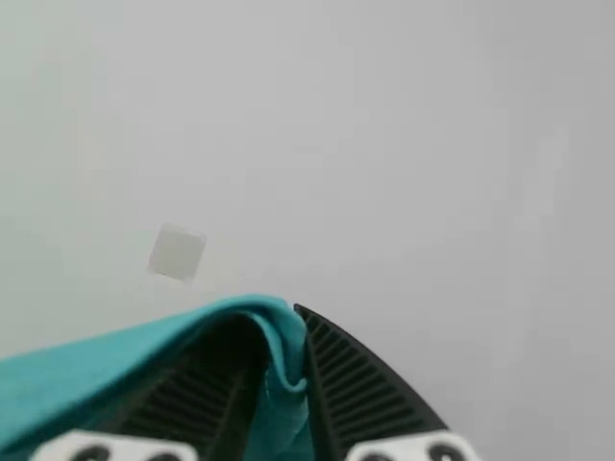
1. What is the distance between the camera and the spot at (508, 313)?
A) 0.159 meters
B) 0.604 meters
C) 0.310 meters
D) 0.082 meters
B
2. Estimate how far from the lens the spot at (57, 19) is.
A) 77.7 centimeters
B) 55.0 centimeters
B
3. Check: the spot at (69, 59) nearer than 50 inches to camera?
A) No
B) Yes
B
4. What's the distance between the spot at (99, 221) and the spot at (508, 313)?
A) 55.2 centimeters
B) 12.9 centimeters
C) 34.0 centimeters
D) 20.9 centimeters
A
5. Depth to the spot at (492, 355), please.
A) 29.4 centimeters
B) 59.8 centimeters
B
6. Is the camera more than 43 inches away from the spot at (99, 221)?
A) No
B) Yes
A
